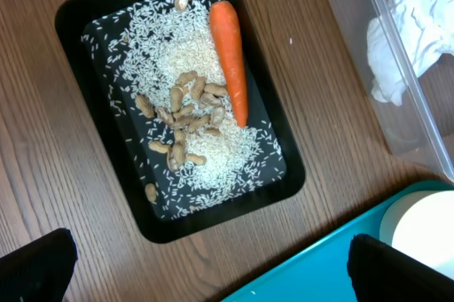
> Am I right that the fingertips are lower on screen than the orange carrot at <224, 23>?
Yes.
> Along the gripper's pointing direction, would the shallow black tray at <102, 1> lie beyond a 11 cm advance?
yes
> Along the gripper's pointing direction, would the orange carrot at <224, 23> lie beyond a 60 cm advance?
no
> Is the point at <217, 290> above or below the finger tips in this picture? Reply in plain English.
The point at <217, 290> appears below the finger tips in the picture.
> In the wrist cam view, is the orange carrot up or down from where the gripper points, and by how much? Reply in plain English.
That's 5.3 cm up, gripper frame.
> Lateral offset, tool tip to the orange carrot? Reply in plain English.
Something like 1.2 cm right.
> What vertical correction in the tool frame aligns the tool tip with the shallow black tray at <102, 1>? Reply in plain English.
Move 7.4 cm up.
